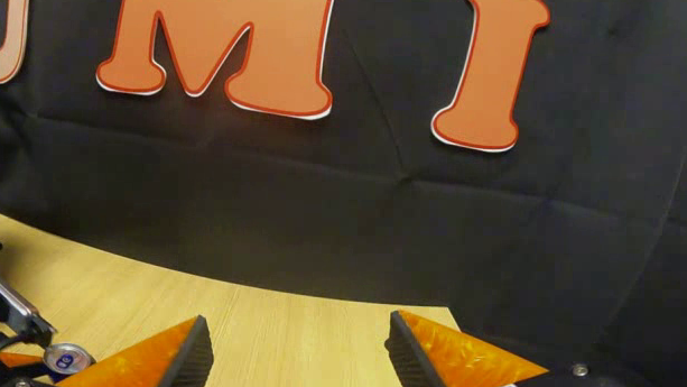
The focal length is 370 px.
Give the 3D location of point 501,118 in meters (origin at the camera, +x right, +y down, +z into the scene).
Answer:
(0.269, -0.134, 0.544)

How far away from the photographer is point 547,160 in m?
0.590

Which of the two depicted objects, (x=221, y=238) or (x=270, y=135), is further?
(x=221, y=238)

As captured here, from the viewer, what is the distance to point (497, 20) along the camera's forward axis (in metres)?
0.469

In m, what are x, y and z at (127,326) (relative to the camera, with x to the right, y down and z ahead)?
(-0.345, 0.264, 0.475)

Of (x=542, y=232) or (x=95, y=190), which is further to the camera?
(x=542, y=232)

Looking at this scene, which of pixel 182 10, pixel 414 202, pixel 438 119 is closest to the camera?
pixel 182 10

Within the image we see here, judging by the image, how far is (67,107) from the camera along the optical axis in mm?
457

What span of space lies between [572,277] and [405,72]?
704mm

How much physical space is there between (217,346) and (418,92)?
1.830 ft

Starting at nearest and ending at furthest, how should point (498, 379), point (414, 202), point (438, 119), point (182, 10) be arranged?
point (498, 379), point (182, 10), point (438, 119), point (414, 202)

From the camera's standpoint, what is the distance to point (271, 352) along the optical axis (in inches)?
21.05

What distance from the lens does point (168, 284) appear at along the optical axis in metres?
0.617

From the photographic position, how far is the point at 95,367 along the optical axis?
0.283 feet

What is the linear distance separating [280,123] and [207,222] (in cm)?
24.1

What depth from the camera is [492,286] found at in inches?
28.57

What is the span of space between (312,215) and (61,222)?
1.733 ft

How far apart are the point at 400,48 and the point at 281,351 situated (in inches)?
22.68

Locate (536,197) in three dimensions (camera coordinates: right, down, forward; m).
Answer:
(0.378, 0.017, 0.624)

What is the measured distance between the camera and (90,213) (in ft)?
1.844

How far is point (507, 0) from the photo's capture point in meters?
0.454

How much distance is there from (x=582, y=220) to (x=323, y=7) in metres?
0.707

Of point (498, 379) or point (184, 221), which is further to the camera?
point (184, 221)
